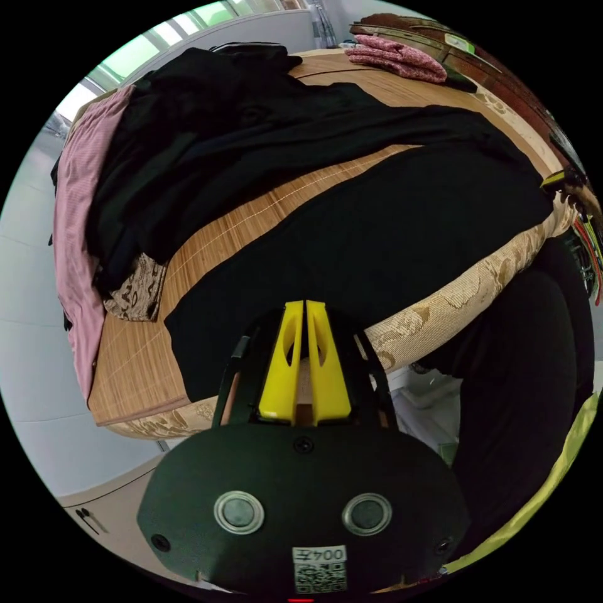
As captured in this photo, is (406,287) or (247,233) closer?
(406,287)

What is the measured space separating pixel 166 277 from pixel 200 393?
0.260 meters

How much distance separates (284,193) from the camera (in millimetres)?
289

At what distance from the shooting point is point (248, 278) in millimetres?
273

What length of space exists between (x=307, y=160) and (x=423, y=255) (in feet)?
0.878

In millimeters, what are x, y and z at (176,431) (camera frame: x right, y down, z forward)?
(-332, 322, 321)

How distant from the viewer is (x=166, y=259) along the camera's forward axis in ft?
1.052

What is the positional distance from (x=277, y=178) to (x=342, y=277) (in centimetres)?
23.0

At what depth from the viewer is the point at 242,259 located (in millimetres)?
280

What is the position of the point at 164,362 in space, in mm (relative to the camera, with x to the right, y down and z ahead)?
(-295, 116, 297)

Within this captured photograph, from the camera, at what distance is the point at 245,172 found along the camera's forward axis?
26.9 centimetres

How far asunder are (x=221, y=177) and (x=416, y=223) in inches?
14.46

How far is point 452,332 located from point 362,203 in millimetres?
265

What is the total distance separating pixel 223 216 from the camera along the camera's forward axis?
309 millimetres

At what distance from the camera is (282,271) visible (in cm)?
26.3

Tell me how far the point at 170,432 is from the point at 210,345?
1.154ft

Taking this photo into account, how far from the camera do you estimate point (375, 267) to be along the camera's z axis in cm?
23.6

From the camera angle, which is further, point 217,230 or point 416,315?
point 217,230

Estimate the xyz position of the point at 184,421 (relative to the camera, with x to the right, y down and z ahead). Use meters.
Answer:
(-0.267, 0.255, 0.294)

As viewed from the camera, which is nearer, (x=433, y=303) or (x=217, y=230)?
(x=433, y=303)

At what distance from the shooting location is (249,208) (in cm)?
29.9
